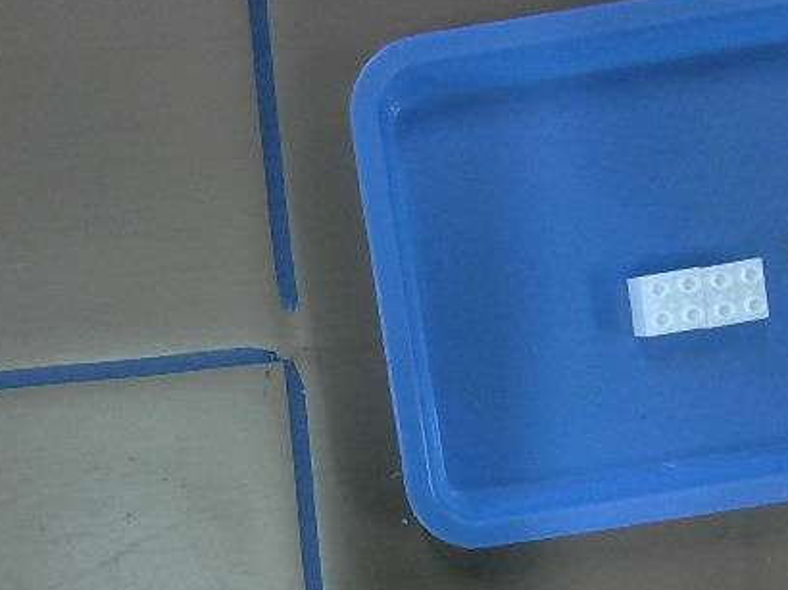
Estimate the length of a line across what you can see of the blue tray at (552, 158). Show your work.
Real size: about 26.7 cm
Opposite edges: (623, 4), (702, 513)
Size in the image = sqrt((702 - 623)^2 + (513 - 4)^2) = 515 px
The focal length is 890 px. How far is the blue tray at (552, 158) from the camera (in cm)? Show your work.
Distance from the camera = focal length * real size / size in the image = 890 * 26.7 / 515 = 46.1 cm
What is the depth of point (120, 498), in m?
0.510
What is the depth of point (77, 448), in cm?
50.8
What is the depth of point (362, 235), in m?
0.494
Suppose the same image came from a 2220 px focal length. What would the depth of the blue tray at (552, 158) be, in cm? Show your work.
Distance from the camera = focal length * real size / size in the image = 2220 * 26.7 / 515 = 115.1 cm
